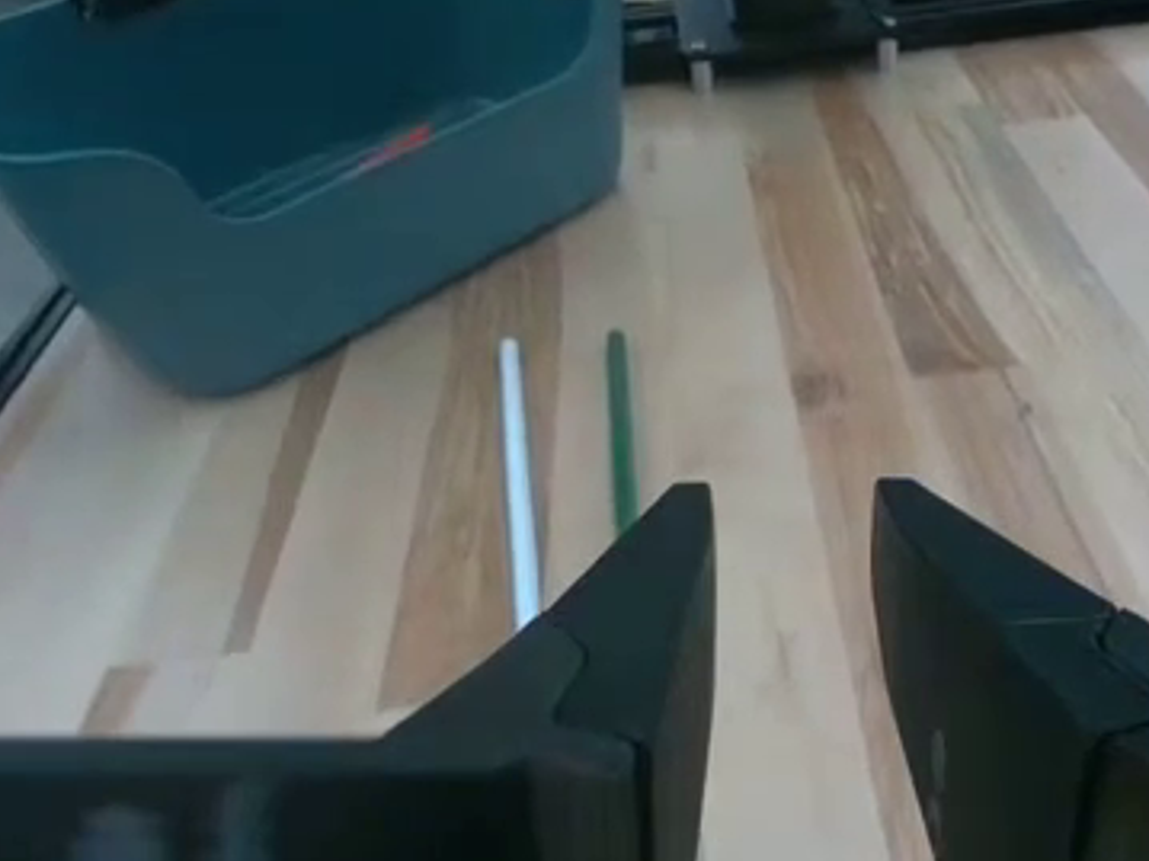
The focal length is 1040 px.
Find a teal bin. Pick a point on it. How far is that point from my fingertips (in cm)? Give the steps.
Where the fingertips would meet: pixel (796, 516), depth ≈ 10.9 cm
Teal bin: pixel (260, 155), depth ≈ 54.1 cm
Ahead = object depth - fingertip depth = 54.1 - 10.9 = 43.2 cm
Right of the fingertips ≈ -23.7 cm
Down from the fingertips ≈ -11.4 cm
Straight-line distance = √(ahead² + right² + down²) = √(43.2² + (-23.7)² + (-11.4)²) = 50.6 cm
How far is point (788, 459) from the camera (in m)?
0.357
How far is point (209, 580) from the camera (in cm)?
33.9
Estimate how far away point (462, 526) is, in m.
0.347
